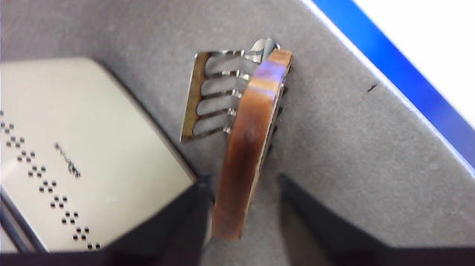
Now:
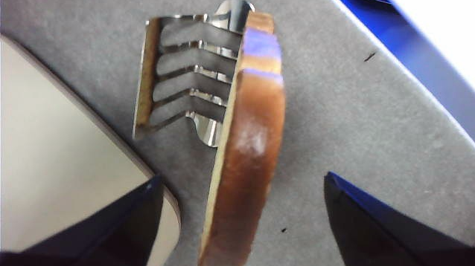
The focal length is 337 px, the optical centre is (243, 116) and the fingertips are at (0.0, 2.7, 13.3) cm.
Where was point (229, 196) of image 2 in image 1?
[230, 170]
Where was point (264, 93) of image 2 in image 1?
[258, 102]
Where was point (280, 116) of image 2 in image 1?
[267, 118]
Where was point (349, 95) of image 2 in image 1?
[355, 119]
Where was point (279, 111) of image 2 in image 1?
[267, 114]
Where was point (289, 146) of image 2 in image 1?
[306, 161]
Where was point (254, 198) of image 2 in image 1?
[246, 172]
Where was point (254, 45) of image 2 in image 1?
[263, 72]
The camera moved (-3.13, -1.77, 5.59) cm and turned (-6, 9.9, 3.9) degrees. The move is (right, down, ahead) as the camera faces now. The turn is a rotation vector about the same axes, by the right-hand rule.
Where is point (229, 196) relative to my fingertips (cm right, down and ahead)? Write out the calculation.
In image 1: (230, 170)
Lens distortion: small
With the camera's turn undone = (230, 170) rotated by (6, -9.9, -3.9) degrees = (174, 138)
Parallax in y = 138 - 196 = -58 px
Pixels from centre = 138 - 116 = 22 px
Depth = (focal length * move down - pixels from centre * move ahead) / parallax = (337 * (-1.77) - 22 * 5.59) / (-58) = (-596.49 - 122.98) / (-58) = -719.47 / (-58) = 12.4 cm
Right of the camera = (x - centre x) * depth / focal length = (229 - 243) * 12.4 / 337 = -0.5 cm
Down from the camera = (y - centre y) * depth / focal length = (196 - 116) * 12.4 / 337 = 2.9 cm
From the fingertips = (right, down, depth) - fingertips = (-0.5, 2.9, 12.4) - (0.0, 2.7, 13.3) = (-0.5, 0.2, -0.9) cm
Would the fingertips close on that exact spot? yes
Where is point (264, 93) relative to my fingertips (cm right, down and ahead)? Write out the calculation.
In image 1: (258, 102)
Lens distortion: small
With the camera's turn undone = (258, 102) rotated by (6, -9.9, -3.9) degrees = (197, 67)
Parallax in x = 197 - 264 = -67 px
Pixels from centre = 197 - 243 = -46 px
Depth = (focal length * move right - pixels from centre * move ahead) / parallax = (337 * (-3.13) - (-46) * 5.59) / (-67) = (-1054.81 - (-257.14)) / (-67) = -797.67 / (-67) = 11.9 cm
Right of the camera = (x - centre x) * depth / focal length = (264 - 243) * 11.9 / 337 = 0.7 cm
Down from the camera = (y - centre y) * depth / focal length = (93 - 116) * 11.9 / 337 = -0.8 cm
From the fingertips = (right, down, depth) - fingertips = (0.7, -0.8, 11.9) - (0.0, 2.7, 13.3) = (0.7, -3.5, -1.4) cm
Would the fingertips close on that exact spot? no
